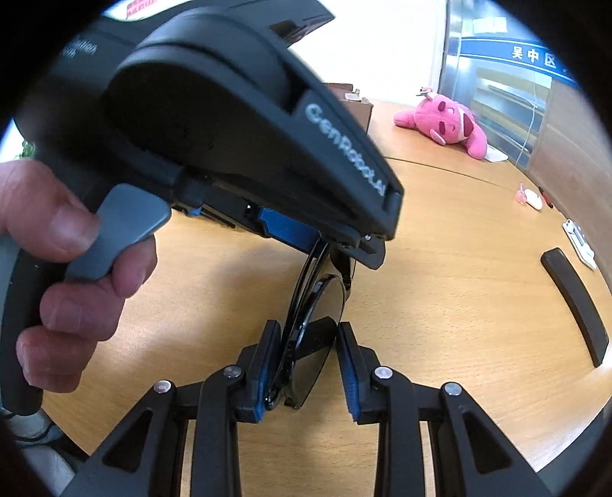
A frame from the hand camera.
the spot at pixel (x=399, y=81) depth beyond the spot at pixel (x=446, y=170) (meters):
0.450
the spot at pixel (x=328, y=373)-the spot at pixel (x=456, y=230) closer to camera:
spot at pixel (x=328, y=373)
viewer distance to the spot at pixel (x=390, y=119) (meters):
0.518
the spot at pixel (x=184, y=330) z-depth (meters):
0.135
distance from the spot at pixel (x=399, y=81) to the spot at pixel (x=353, y=105) (meters):
0.921
